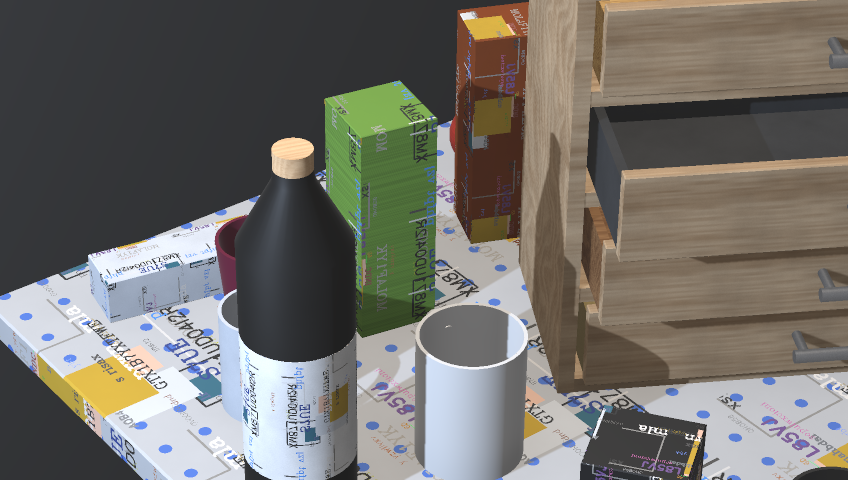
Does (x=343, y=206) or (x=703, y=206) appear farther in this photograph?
(x=343, y=206)

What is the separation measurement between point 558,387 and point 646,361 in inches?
3.02

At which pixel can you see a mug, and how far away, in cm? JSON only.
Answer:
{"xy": [470, 401], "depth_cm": 175.3}

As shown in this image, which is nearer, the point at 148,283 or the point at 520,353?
the point at 520,353

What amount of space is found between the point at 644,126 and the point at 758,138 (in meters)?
0.09

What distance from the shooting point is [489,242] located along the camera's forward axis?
81.90 inches

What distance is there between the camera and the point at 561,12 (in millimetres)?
1762

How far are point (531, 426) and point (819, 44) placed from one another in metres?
0.39

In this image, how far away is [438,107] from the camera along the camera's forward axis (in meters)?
2.38

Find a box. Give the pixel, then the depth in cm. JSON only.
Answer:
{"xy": [386, 200], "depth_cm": 189.0}

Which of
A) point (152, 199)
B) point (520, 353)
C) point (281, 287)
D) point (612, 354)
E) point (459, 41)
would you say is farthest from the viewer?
point (152, 199)

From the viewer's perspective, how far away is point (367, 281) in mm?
1926

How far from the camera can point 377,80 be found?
2.31 metres

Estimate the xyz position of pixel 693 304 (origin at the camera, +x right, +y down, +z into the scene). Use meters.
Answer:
(0.211, 0.051, 1.793)

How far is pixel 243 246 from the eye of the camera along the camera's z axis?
1.65 m

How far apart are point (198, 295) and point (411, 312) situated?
189 mm

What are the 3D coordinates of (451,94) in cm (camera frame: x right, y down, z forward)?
(2.9, -15.1, 238.1)

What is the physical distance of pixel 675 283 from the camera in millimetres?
1780

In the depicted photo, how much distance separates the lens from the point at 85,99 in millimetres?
2085
